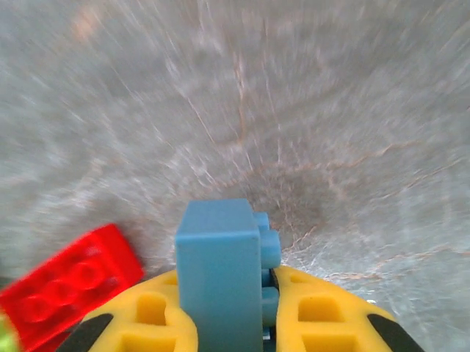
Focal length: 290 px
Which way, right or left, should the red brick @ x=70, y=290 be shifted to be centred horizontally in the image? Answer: Right
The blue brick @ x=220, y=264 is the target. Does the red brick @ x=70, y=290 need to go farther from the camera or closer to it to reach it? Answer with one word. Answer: Closer
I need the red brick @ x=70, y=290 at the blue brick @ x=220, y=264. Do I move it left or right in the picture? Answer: Right
